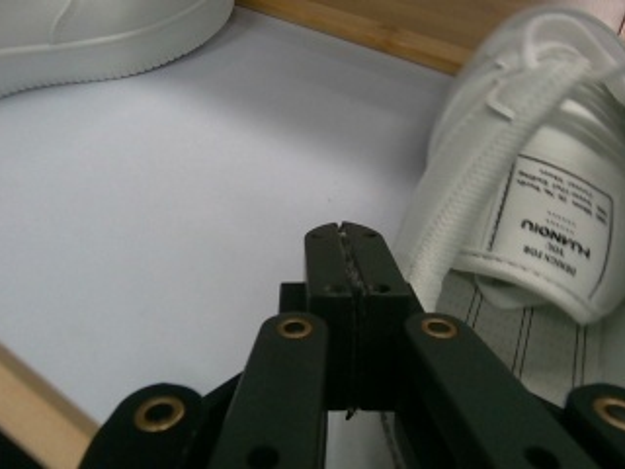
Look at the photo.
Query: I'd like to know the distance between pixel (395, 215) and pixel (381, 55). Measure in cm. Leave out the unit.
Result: 14.4
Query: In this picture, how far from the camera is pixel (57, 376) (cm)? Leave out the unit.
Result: 17.1
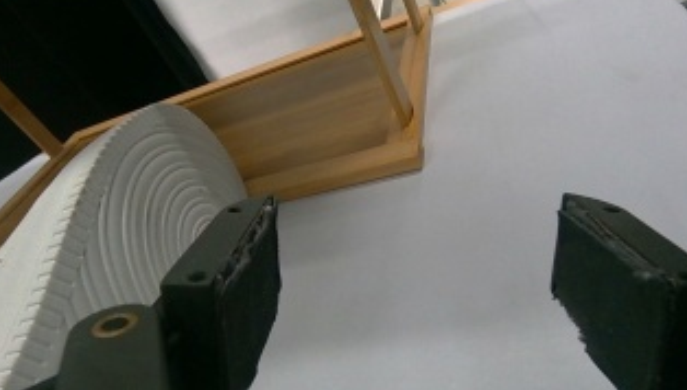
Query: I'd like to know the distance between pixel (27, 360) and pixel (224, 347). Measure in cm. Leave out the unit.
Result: 10.6
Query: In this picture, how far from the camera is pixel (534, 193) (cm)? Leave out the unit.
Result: 22.5
